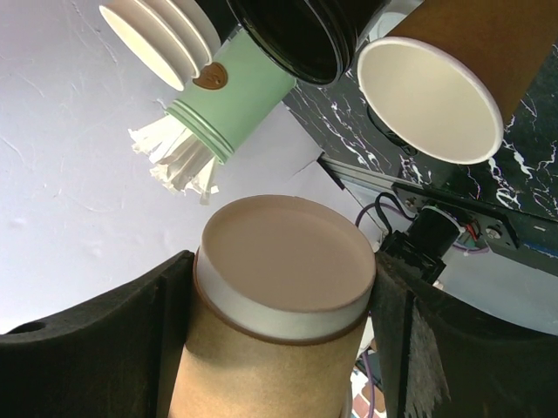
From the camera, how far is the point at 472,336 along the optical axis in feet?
0.197

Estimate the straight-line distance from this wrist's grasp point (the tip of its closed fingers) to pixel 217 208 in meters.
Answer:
0.555

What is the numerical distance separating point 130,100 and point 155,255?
0.262m

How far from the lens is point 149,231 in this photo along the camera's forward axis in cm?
66.0

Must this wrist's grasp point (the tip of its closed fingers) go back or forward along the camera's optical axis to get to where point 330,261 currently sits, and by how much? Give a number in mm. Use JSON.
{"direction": "back", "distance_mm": 21}

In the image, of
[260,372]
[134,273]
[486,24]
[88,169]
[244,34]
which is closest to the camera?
[260,372]

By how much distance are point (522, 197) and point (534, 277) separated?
20.1 cm

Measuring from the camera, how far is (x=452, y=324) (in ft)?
0.237

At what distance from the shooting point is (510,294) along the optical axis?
630mm

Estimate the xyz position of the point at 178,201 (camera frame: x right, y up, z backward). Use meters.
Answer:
(-0.173, 0.013, -0.665)

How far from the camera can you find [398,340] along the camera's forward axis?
9.9cm

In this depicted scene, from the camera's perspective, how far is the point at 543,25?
176 mm

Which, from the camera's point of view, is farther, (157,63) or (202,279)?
(157,63)

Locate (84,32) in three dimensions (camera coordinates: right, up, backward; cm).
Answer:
(-27.2, 24.7, -54.4)

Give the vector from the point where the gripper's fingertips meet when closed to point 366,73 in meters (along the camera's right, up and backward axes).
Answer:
(0.048, 0.096, -0.063)

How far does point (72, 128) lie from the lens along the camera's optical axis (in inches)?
22.49

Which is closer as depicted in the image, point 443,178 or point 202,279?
point 202,279

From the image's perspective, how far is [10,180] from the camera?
558 mm

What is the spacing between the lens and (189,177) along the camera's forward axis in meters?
0.477

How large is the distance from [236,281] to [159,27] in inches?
10.15

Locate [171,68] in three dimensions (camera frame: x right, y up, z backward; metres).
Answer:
(-0.087, 0.115, -0.314)

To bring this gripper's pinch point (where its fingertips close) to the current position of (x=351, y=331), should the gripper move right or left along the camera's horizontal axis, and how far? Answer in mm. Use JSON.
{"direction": "right", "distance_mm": 22}

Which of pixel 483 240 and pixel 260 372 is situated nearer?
pixel 260 372

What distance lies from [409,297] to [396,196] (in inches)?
21.80

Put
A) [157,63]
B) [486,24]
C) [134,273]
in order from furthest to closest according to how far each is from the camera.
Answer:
[134,273]
[157,63]
[486,24]

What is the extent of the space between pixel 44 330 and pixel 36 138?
58.4 centimetres

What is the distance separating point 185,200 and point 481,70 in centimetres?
57.2
